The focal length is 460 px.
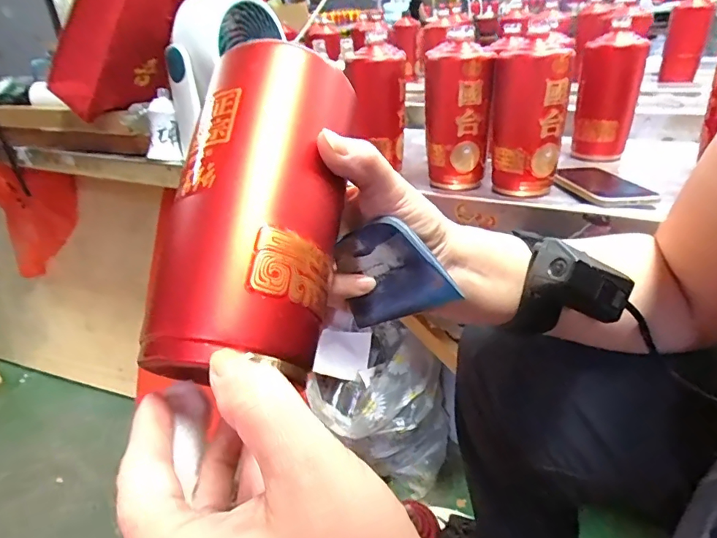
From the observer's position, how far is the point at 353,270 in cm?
27.6

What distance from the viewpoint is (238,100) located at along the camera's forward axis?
0.713ft

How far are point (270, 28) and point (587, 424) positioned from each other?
0.826 meters

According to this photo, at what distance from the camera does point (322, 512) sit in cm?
12.7

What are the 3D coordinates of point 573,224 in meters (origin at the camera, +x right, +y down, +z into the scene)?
(0.245, -0.051, 0.522)

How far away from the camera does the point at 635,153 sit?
855mm

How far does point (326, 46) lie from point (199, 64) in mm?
271

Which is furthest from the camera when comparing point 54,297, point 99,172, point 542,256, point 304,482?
point 54,297

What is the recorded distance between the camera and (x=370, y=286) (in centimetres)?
26.9

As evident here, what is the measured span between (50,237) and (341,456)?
4.642ft

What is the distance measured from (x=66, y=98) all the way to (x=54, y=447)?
77.9 cm

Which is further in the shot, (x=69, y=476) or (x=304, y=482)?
(x=69, y=476)

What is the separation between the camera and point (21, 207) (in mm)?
1170

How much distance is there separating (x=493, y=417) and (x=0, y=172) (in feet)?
4.068

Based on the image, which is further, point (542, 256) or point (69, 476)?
point (69, 476)

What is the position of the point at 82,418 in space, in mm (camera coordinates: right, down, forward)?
(-682, 369, 1132)

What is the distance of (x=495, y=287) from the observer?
0.944ft

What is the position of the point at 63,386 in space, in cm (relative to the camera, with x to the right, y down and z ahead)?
(-84.4, 33.6, 131.5)

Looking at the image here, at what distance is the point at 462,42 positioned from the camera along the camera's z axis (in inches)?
22.38

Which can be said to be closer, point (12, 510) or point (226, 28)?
point (226, 28)

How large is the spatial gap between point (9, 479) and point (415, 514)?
940 millimetres

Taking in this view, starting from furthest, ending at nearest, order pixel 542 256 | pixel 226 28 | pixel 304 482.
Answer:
pixel 226 28 → pixel 542 256 → pixel 304 482

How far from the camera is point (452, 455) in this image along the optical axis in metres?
1.007
